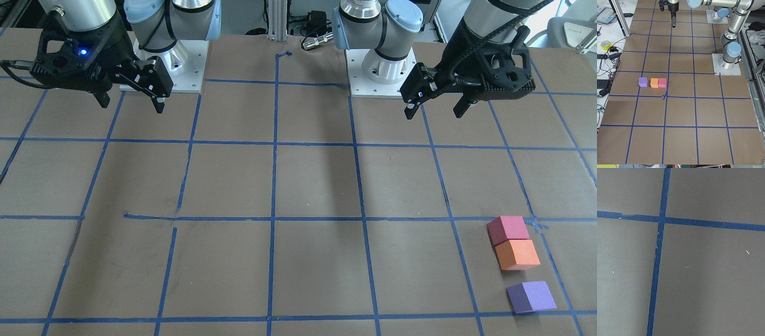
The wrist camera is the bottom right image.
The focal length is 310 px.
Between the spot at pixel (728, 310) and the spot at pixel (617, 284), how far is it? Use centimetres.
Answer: 18.0
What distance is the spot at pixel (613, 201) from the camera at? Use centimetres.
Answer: 43.8
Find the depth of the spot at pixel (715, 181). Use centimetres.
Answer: 46.1
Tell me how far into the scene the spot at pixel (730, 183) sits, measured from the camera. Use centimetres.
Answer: 46.7
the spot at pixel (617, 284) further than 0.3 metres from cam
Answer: yes
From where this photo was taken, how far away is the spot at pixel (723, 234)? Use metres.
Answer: 0.477
